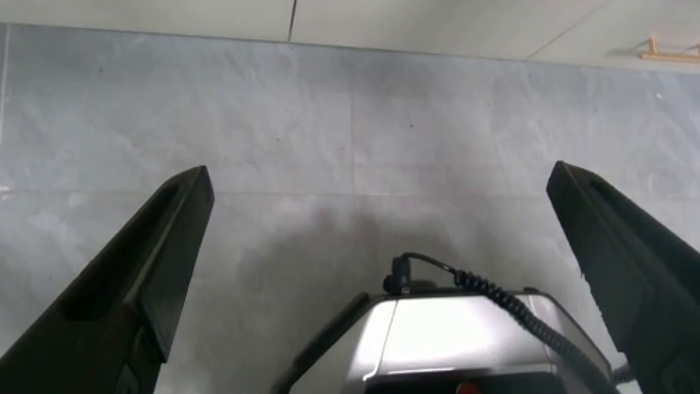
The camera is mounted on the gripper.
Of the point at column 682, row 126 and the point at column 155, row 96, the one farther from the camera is the point at column 682, row 126.
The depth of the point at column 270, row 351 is 0.76 metres.
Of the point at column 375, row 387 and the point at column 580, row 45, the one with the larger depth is the point at column 580, row 45.
